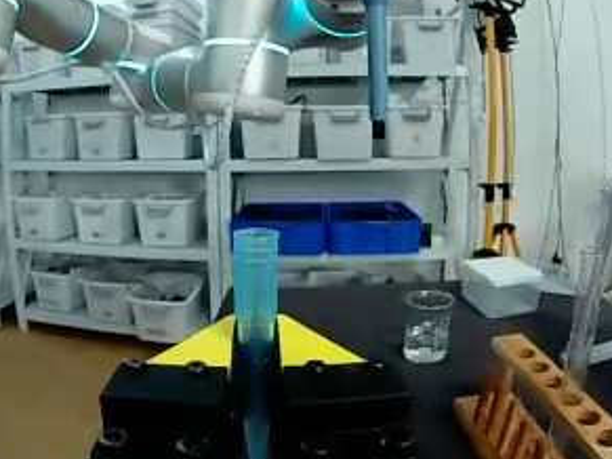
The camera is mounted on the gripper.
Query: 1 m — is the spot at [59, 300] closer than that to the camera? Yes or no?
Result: No.
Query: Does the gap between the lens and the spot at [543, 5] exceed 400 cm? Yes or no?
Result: No.
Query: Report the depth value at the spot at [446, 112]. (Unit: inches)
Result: ~87.8 in.
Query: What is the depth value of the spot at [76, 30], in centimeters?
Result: ~54.9 cm.
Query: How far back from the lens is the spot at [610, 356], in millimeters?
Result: ~479 mm.
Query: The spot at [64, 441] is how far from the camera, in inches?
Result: ~51.2 in.
